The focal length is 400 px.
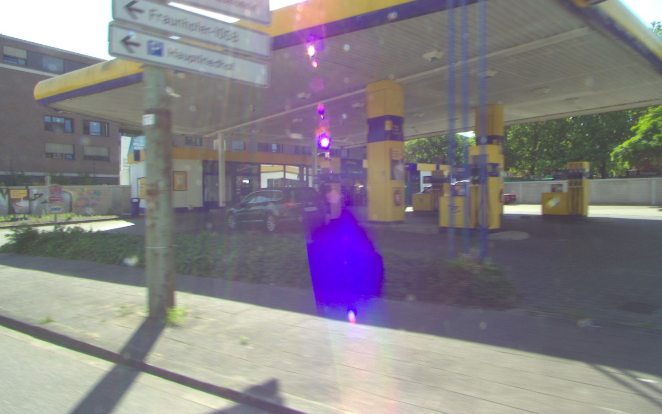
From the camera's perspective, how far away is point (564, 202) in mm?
15360

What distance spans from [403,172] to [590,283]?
7.67 m

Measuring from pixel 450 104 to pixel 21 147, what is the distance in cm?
5004

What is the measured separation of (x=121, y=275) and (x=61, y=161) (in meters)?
46.4

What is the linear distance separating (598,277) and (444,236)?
477 cm

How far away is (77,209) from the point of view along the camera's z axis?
24455 mm

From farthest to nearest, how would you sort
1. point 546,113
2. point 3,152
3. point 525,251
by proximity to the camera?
1. point 3,152
2. point 546,113
3. point 525,251

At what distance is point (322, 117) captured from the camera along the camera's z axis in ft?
63.0

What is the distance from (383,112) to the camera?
1296cm

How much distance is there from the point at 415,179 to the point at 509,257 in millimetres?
28125

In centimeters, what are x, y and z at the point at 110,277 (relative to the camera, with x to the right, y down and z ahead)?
(-404, 123, 743)

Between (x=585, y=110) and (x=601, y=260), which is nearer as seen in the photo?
(x=601, y=260)

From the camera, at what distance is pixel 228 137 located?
2569cm

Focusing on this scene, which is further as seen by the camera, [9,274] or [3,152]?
[3,152]

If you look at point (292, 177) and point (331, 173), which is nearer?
point (331, 173)

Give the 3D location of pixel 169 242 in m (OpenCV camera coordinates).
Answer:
(-1.95, 0.41, 4.88)

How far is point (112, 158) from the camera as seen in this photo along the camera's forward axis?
162ft

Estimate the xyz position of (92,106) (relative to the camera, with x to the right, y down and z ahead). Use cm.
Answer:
(-983, -396, 1656)

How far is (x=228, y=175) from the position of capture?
24.3m

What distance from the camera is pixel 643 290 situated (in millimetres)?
5758

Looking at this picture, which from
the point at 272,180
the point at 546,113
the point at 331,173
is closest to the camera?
the point at 331,173

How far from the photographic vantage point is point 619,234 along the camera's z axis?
1126cm

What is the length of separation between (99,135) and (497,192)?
166ft
